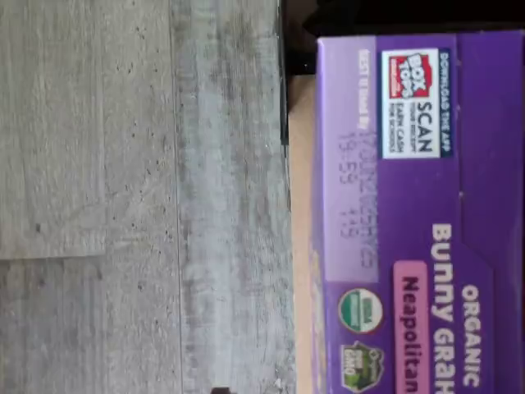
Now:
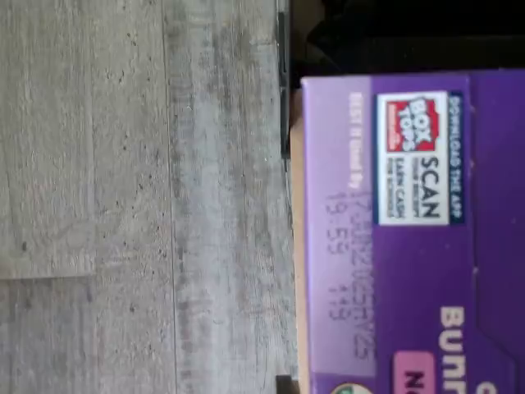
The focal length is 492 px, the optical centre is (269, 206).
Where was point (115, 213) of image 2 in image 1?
[124, 197]
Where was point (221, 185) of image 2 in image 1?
[224, 170]
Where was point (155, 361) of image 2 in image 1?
[161, 336]
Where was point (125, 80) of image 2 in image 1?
[134, 71]
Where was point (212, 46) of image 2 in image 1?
[216, 39]
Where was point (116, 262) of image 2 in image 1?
[124, 242]
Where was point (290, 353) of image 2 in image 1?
[289, 328]
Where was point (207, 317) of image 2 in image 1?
[211, 294]
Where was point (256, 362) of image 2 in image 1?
[257, 337]
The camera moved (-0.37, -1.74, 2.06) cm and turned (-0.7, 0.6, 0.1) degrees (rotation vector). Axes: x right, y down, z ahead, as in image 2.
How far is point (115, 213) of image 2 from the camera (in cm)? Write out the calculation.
Same point in image 1: (124, 197)
Lens distortion: small
Without the rotation = (124, 197) rotated by (0.7, -0.6, -0.1) degrees = (118, 191)
Disparity in y = 191 - 213 = -22 px
Pixels from centre = 191 - 206 = -15 px
Depth = (focal length × move down - pixels from centre × move ahead) / disparity = (492 × (-1.74) - (-15) × 2.06) / (-22) = (-856.08 - (-30.9)) / (-22) = -825.18 / (-22) = 37.5 cm
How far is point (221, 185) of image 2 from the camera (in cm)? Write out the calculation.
Same point in image 1: (224, 170)
Lens distortion: small
Without the rotation = (224, 170) rotated by (0.7, -0.6, -0.1) degrees = (219, 164)
Disparity in y = 164 - 185 = -21 px
Pixels from centre = 164 - 206 = -42 px
Depth = (focal length × move down - pixels from centre × move ahead) / disparity = (492 × (-1.74) - (-42) × 2.06) / (-21) = (-856.08 - (-86.52)) / (-21) = -769.56 / (-21) = 36.6 cm
